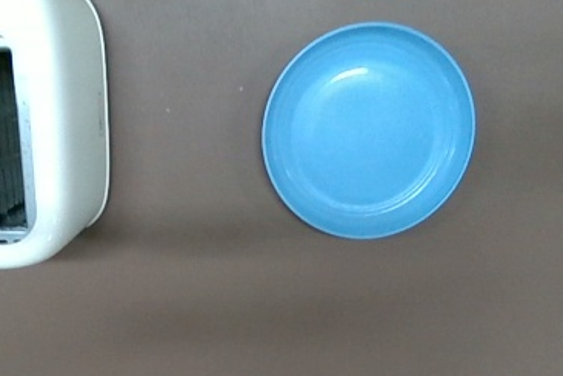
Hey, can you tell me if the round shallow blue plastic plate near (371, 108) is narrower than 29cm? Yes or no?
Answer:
yes
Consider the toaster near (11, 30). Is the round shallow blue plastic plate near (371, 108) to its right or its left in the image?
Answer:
right
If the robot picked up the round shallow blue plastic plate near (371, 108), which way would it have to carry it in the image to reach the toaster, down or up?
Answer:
up
